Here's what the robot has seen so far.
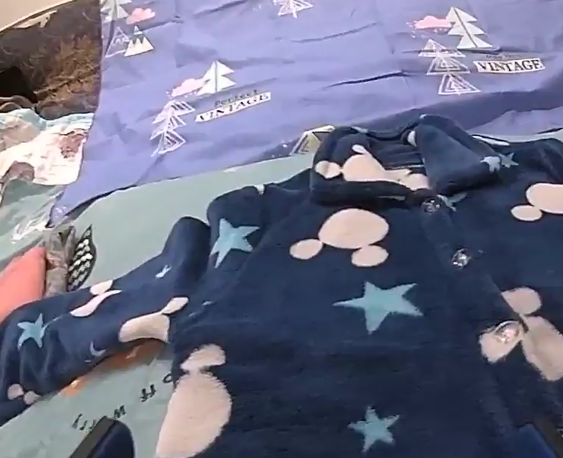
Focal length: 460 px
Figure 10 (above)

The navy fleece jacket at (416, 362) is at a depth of 23.5 cm.
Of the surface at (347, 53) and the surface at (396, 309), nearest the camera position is the surface at (396, 309).
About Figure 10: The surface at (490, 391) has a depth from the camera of 20.1 cm.
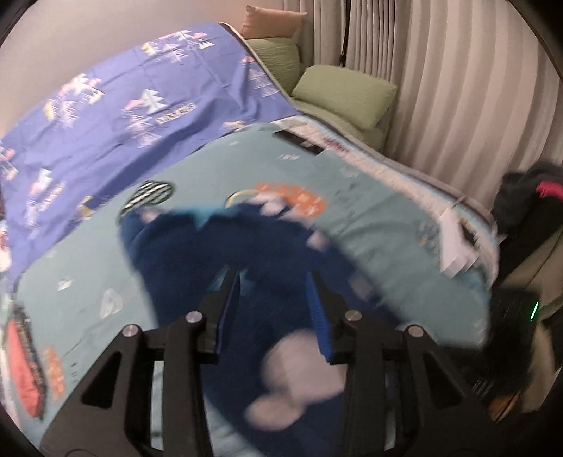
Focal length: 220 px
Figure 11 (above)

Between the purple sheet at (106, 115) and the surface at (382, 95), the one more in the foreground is the purple sheet at (106, 115).
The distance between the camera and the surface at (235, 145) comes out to 54.9 cm.
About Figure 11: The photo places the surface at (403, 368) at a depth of 5.3 cm.
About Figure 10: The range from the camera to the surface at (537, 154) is 42.0 cm.
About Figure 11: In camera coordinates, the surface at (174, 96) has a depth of 68.7 cm.
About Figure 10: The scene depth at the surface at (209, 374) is 25.8 cm.
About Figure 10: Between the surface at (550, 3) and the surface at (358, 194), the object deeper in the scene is the surface at (550, 3).
